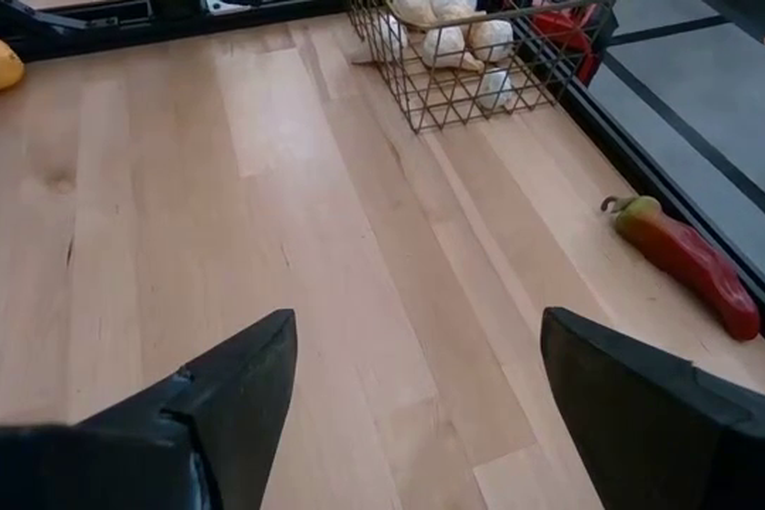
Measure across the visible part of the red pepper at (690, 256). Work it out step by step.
Actual size ≈ 3.4 cm
Endpoints: (673, 276), (705, 241)
Size in pixels = √((705 − 673)² + (276 − 241)²) = 47 px
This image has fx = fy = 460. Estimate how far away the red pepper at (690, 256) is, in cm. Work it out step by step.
Distance = focal length × actual size ÷ size in pixels = 460 × 3.4 ÷ 47 = 33.3 cm
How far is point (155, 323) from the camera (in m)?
0.329
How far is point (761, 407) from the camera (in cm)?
6.1
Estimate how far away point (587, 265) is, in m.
0.363
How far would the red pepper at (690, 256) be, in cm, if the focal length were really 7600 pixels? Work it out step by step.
Distance = focal length × actual size ÷ size in pixels = 7600 × 3.4 ÷ 47 = 549.8 cm
